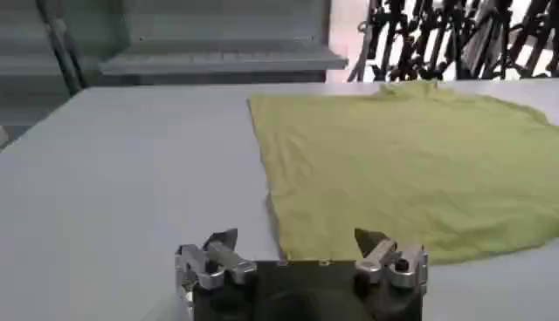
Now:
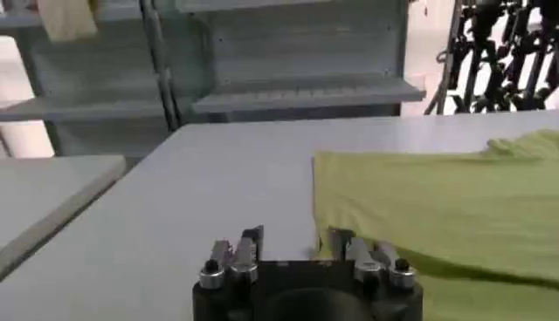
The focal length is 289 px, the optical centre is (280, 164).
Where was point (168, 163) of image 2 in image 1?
[68, 132]
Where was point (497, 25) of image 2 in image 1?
[409, 0]
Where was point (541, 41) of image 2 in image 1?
[443, 19]
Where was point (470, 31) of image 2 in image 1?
[387, 3]
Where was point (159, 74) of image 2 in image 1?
[49, 24]
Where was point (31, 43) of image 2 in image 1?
out of view
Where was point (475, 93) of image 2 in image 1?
[390, 64]
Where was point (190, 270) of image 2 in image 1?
[101, 253]
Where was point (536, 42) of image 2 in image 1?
[439, 19]
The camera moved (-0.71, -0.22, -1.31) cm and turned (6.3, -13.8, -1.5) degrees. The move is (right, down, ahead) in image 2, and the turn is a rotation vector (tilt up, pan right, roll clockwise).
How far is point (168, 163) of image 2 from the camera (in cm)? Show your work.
Match in image 1: (68, 132)
Lens distortion: small
With the camera's turn undone = (68, 132) rotated by (-6.3, 13.8, 1.5) degrees = (162, 162)
Shift in x = 162 − 168 = -6 px, too small to triangulate
Depth by eye ≈ 49.9 cm
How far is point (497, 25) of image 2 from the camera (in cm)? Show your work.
Match in image 1: (409, 0)
Lens distortion: small
With the camera's turn undone = (409, 0) rotated by (-6.3, 13.8, 1.5) degrees = (498, 23)
Shift in y = 23 − 25 = -2 px, too small to triangulate
Depth by eye ≈ 110.9 cm
